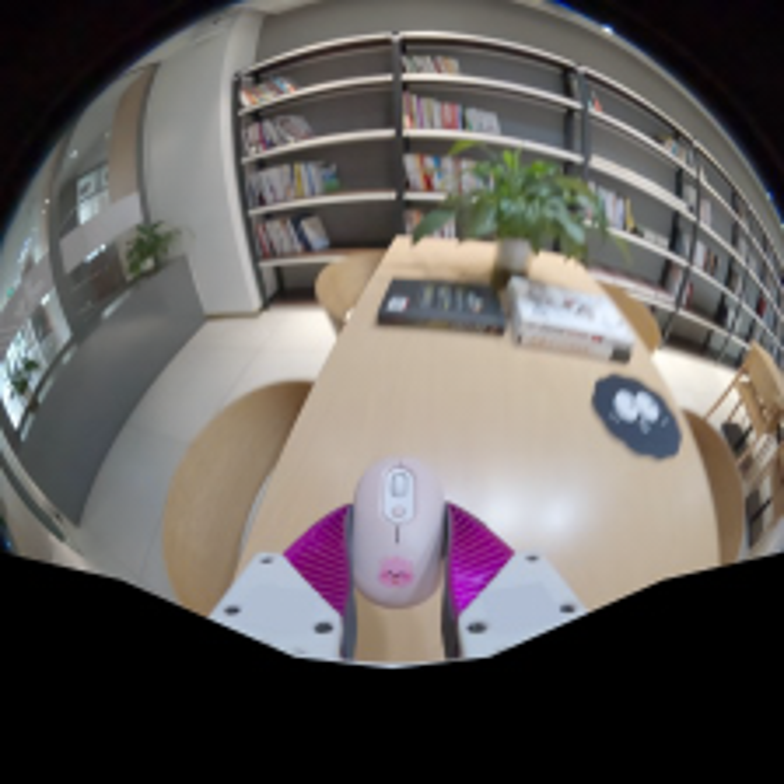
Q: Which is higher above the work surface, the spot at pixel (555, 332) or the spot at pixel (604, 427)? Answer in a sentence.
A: It's the spot at pixel (555, 332).
